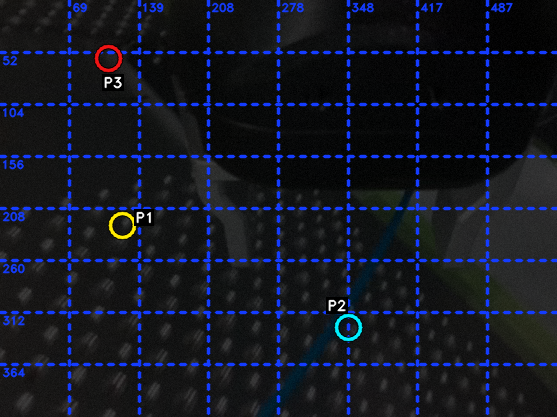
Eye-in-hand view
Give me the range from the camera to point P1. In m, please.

0.264m

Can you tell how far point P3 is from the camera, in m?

0.365m

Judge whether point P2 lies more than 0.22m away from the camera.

Yes

